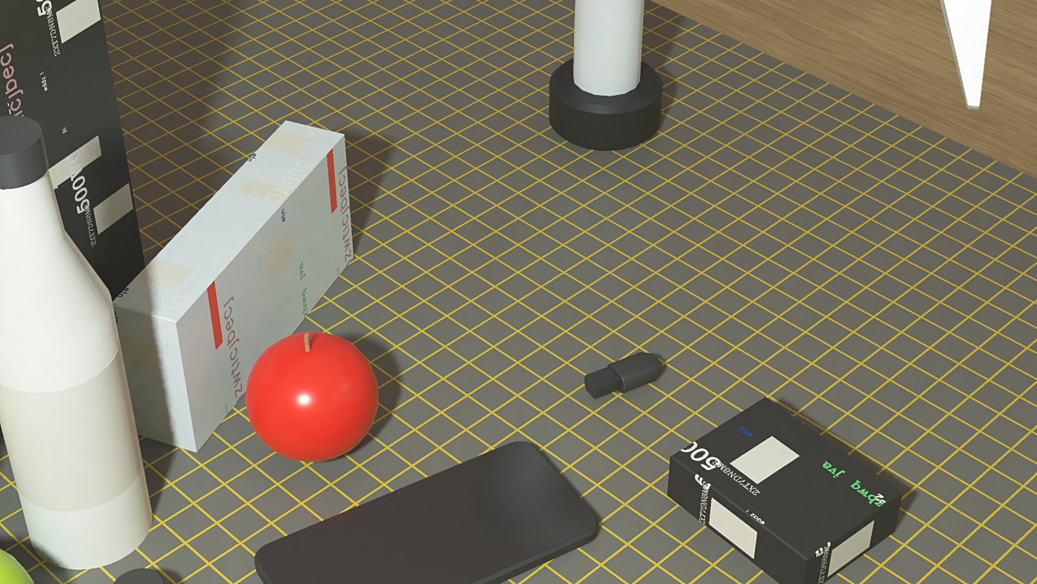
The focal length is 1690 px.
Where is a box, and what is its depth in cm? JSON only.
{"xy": [783, 495], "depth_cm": 82.1}
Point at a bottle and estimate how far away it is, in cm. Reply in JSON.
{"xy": [62, 376], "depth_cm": 74.7}
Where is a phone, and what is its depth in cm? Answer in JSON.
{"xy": [443, 528], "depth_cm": 83.1}
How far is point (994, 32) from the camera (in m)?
3.064
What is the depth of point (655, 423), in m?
0.903
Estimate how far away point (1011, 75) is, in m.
2.945
